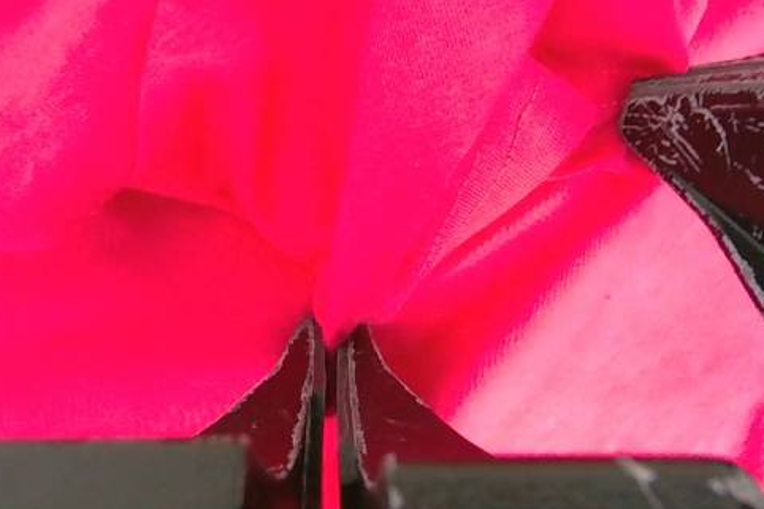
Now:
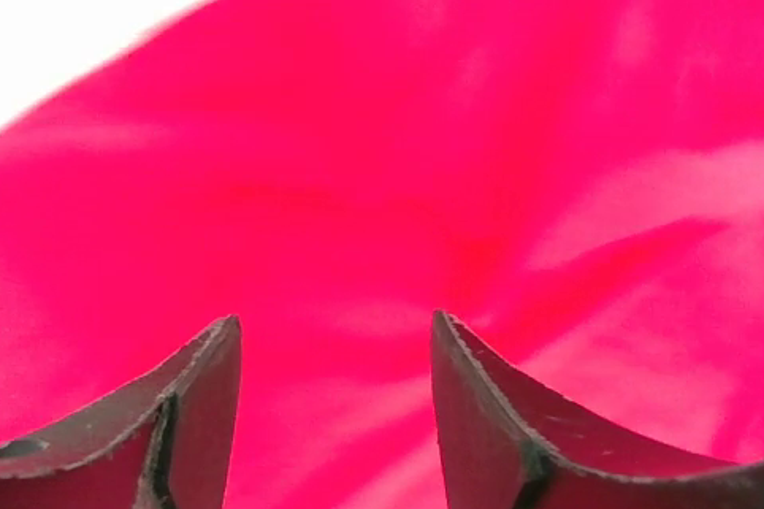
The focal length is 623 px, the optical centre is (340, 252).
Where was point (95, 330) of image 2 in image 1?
out of view
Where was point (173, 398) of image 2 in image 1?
on the gripper
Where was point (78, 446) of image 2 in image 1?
on the gripper
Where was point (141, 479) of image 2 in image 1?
on the gripper
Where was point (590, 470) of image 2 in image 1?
on the gripper
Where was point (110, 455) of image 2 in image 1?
on the gripper
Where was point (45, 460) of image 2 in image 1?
on the gripper
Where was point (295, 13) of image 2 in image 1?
out of view
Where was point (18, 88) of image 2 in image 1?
out of view
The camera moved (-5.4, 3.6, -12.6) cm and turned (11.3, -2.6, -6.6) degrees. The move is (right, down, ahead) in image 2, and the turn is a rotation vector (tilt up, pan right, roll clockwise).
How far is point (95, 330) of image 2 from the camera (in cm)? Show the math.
In image 1: out of view, so can't triangulate
Estimated depth ≈ 24.4 cm
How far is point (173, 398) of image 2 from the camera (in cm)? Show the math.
In image 1: it moves with the camera, so can't triangulate
Estimated depth ≈ 9.3 cm
